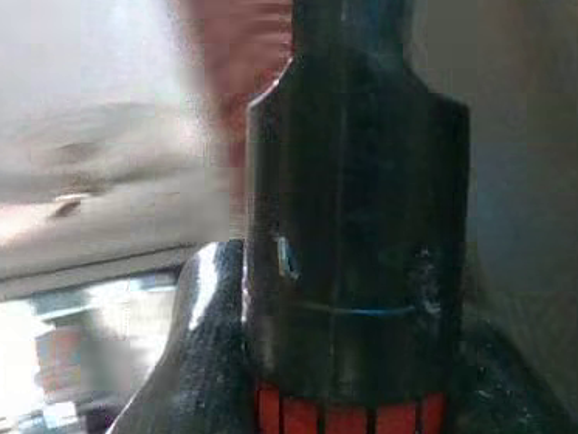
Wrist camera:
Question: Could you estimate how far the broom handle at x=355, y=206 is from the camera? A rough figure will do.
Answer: Approximately 6 cm

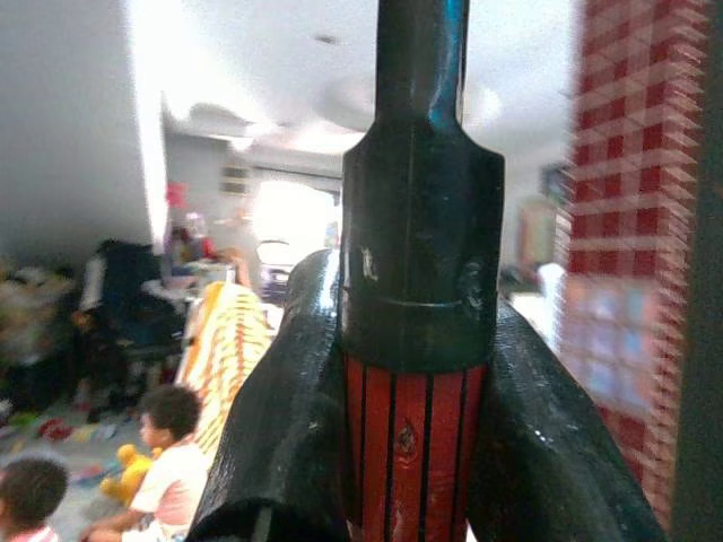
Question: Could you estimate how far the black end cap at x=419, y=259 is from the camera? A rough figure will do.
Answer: Approximately 6 cm

